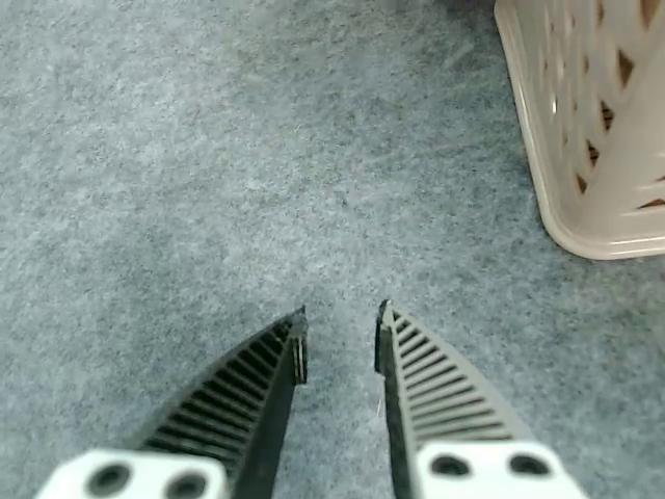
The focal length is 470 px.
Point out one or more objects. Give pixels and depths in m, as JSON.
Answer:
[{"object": "basket", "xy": [592, 125], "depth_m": 0.120}]

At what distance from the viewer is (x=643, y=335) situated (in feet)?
0.477

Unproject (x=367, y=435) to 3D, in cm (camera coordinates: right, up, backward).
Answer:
(1.2, -5.9, -14.9)

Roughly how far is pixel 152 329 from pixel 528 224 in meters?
0.148

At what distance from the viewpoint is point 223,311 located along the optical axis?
18.2 centimetres

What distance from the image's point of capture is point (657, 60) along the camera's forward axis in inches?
3.38

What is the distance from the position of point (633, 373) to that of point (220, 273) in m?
0.146

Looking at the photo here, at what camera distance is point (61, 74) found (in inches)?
10.83

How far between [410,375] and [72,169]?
0.215 meters

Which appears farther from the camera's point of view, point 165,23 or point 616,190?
point 165,23

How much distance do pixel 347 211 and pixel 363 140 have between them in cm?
3.5

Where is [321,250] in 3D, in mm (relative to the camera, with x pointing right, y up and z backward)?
(-3, -1, -183)

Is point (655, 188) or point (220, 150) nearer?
point (655, 188)

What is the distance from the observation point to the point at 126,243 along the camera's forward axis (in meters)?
0.209

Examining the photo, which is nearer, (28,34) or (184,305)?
(184,305)

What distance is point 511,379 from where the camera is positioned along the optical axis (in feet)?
0.483

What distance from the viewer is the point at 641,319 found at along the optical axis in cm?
14.7

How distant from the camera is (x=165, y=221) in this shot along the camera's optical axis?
20.9cm
